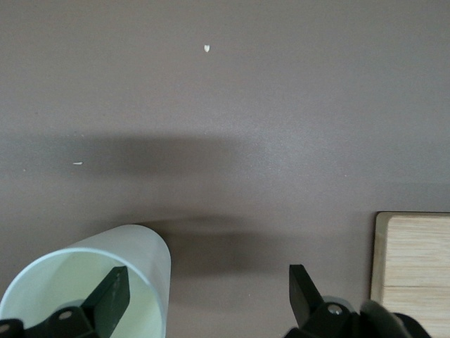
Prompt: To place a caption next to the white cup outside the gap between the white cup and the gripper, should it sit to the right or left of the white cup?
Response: left

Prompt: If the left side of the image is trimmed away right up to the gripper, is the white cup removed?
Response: yes

